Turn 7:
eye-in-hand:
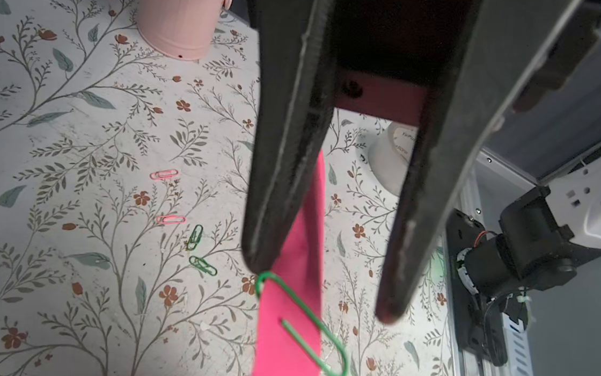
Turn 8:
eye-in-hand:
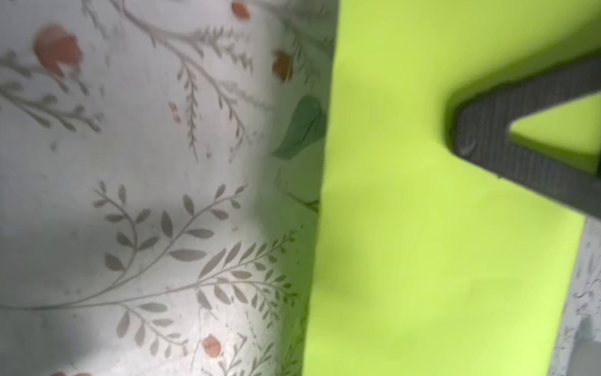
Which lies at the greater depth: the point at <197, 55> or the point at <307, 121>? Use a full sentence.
Of the point at <197, 55> and the point at <307, 121>, the one with the larger depth is the point at <307, 121>.

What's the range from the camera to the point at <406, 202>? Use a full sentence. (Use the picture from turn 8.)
The camera's distance to the point at <406, 202> comes out to 12.1 centimeters.

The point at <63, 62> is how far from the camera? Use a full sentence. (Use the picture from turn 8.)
The distance from the camera to the point at <63, 62> is 9.8 centimeters.

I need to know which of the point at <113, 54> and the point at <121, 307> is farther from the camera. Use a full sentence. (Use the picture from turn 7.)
Between the point at <113, 54> and the point at <121, 307>, the greater distance from the camera belongs to the point at <113, 54>.

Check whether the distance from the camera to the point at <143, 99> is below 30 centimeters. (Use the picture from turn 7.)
No

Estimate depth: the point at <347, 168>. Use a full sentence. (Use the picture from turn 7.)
Relative to the camera, the point at <347, 168> sits at a depth of 49.7 centimeters.

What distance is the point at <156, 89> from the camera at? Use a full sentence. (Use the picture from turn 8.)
Seen from the camera, the point at <156, 89> lies at a depth of 11.5 centimeters.

